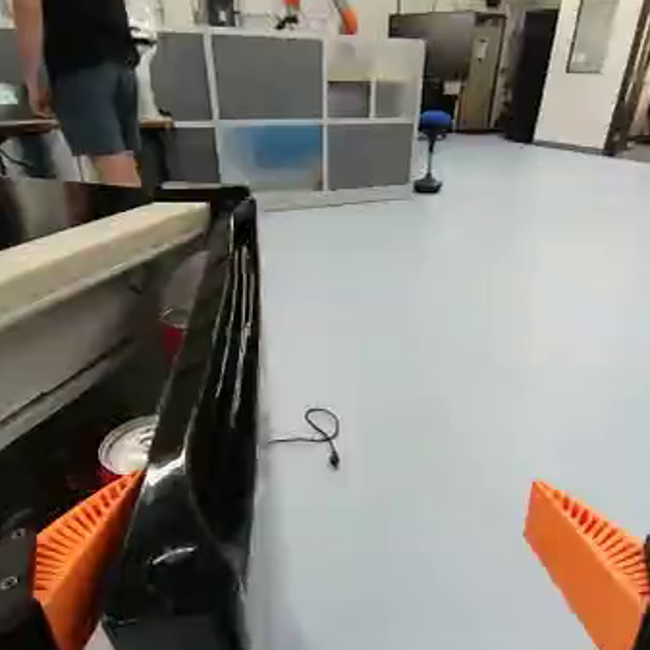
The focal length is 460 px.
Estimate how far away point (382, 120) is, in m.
3.785
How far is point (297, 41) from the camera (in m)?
3.234
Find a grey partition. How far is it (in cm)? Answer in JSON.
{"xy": [274, 107], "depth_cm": 337.6}
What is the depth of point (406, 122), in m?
3.883
